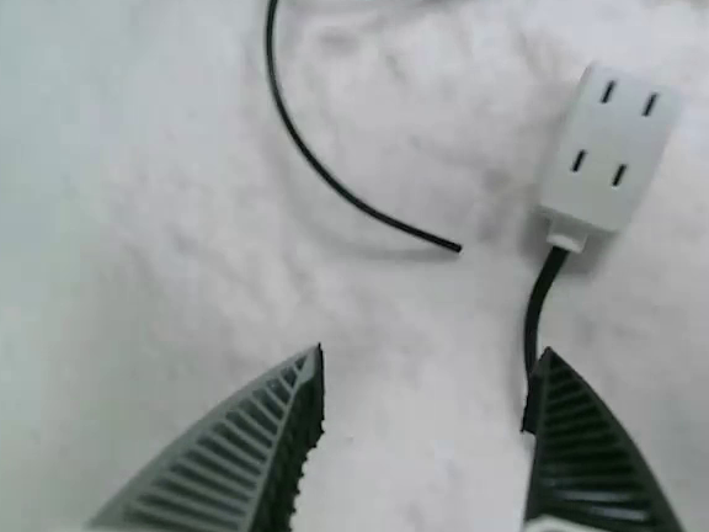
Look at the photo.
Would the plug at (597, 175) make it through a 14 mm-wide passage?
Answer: No.
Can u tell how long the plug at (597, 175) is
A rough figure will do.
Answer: 54 mm.
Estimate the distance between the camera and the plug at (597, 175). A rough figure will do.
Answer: 169 mm.
